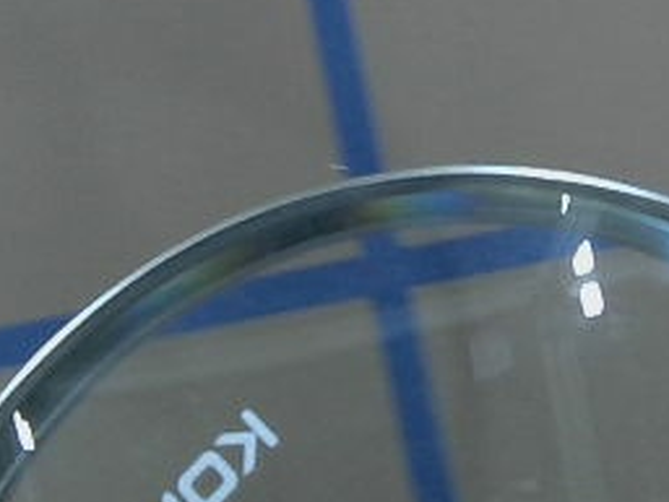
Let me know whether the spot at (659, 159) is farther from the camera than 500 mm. Nope.
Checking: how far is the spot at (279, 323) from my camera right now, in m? Looks like 0.290 m.
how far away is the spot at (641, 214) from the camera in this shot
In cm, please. That's 19.4 cm.
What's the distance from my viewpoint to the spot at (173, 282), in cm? The spot at (173, 282) sits about 19.3 cm away.
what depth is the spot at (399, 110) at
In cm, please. Looks like 29.2 cm.
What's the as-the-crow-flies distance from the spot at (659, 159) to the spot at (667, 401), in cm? Estimated: 5.9 cm.
